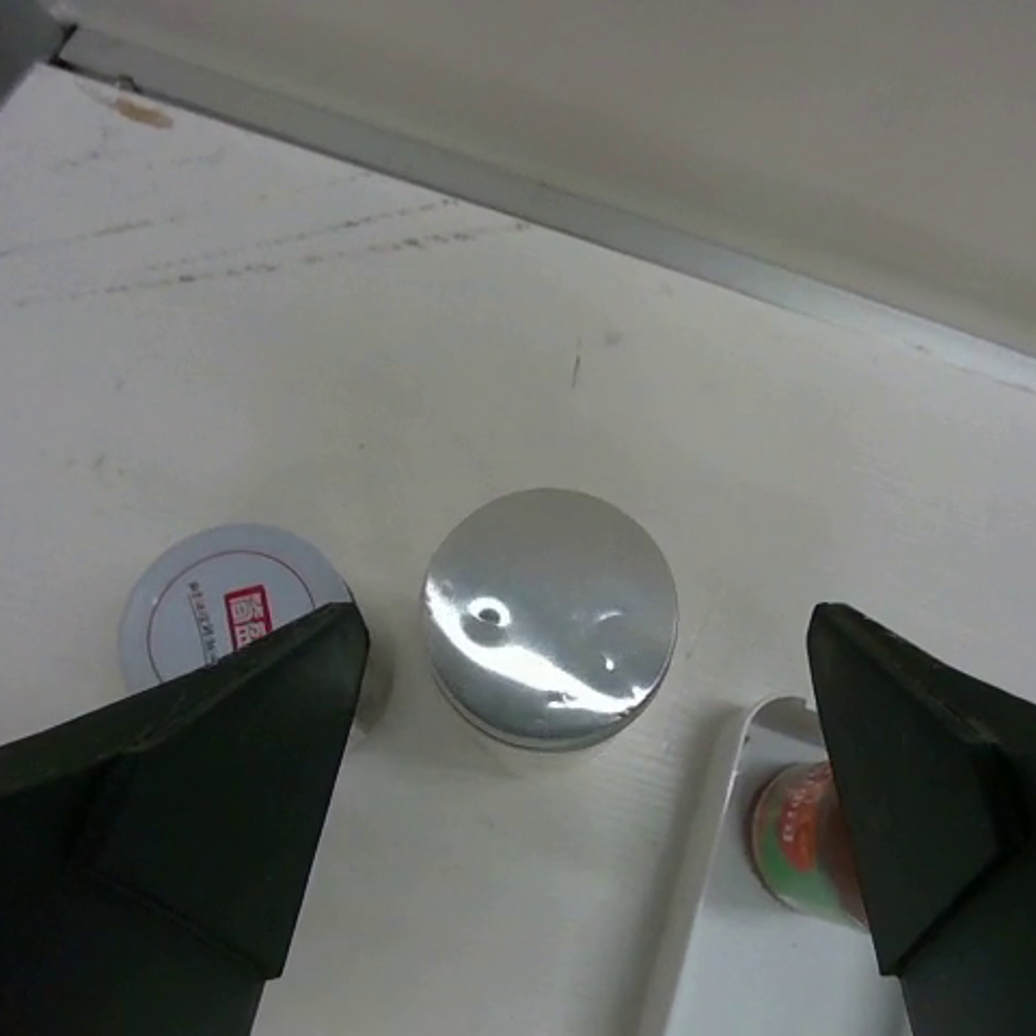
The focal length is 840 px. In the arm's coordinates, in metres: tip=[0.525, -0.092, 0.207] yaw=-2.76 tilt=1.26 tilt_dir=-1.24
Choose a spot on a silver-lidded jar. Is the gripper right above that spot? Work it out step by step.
Silver-lidded jar: at (551, 616)
Where the gripper would land: (563, 666)
Gap right in the image ≈ -0.003 m
Gap up in the image ≈ 0.011 m
Image right, in the arm's axes = (cos(yaw), sin(yaw)) = (cos(-2.76), sin(-2.76)) = (-0.928, -0.372)
Image up, in the arm's axes = (-sin(yaw), cos(yaw)) = (0.372, -0.928)
Move = gap right × image right + gap up × image up = -0.003 × (-0.928, -0.372) + 0.011 × (0.372, -0.928) = (0.007, -0.009) m
Goal = tip + move = (0.525, -0.092) + (0.007, -0.009) = (0.532, -0.101) m
Distance to move = √(0.007² + (-0.009)²) = 0.011 m
Lined up (within 0.02 m)? 0.011 < 0.02, so yes
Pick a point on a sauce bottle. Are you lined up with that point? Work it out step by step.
Sauce bottle: at (806, 838)
Where the gripper would land: (563, 666)
Gap right in the image ≈ 0.079 m
Gap up in the image ≈ -0.033 m
Image right, in the arm's axes = (cos(yaw), sin(yaw)) = (cos(-2.76), sin(-2.76)) = (-0.928, -0.372)
Image up, in the arm's axes = (-sin(yaw), cos(yaw)) = (0.372, -0.928)
Move = gap right × image right + gap up × image up = 0.079 × (-0.928, -0.372) + (-0.033) × (0.372, -0.928) = (-0.086, 0.001) m
Goal = tip + move = (0.525, -0.092) + (-0.086, 0.001) = (0.439, -0.091) m
Distance to move = √((-0.086)² + 0.001²) = 0.086 m
Lined up (within 0.02 m)? 0.086 ≥ 0.02, so no
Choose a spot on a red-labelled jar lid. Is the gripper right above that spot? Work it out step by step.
Red-labelled jar lid: at (236, 616)
Where the gripper would land: (563, 666)
Gap right in the image ≈ -0.085 m
Gap up in the image ≈ 0.023 m
Image right, in the arm's axes = (cos(yaw), sin(yaw)) = (cos(-2.76), sin(-2.76)) = (-0.928, -0.372)
Image up, in the arm's axes = (-sin(yaw), cos(yaw)) = (0.372, -0.928)
Move = gap right × image right + gap up × image up = -0.085 × (-0.928, -0.372) + 0.023 × (0.372, -0.928) = (0.087, 0.010) m
Goal = tip + move = (0.525, -0.092) + (0.087, 0.010) = (0.612, -0.082) m
Distance to move = √(0.087² + 0.010²) = 0.088 m
Lined up (within 0.02 m)? 0.088 ≥ 0.02, so no
